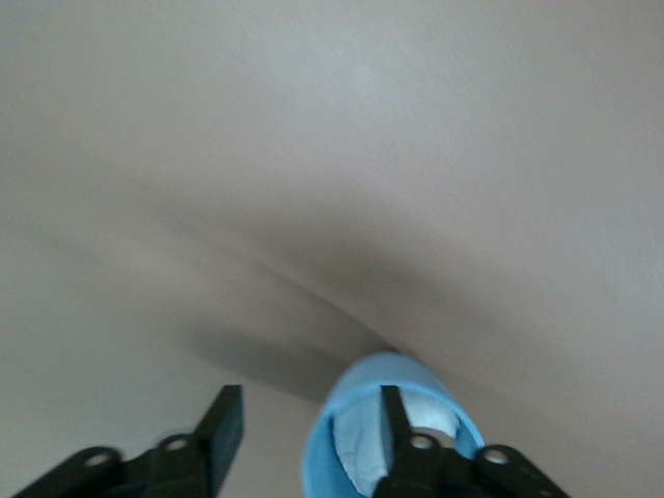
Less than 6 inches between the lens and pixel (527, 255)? No.
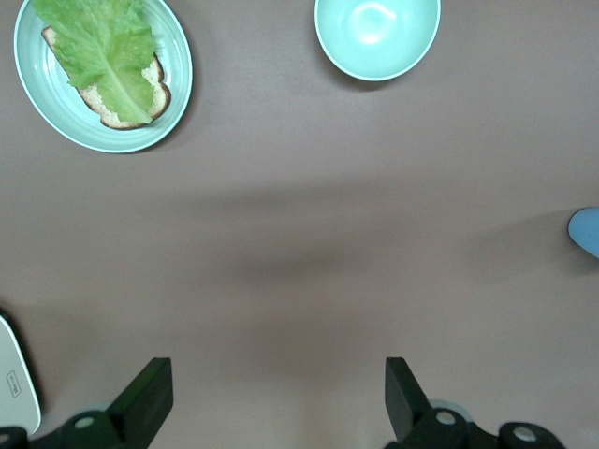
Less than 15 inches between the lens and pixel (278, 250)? No.
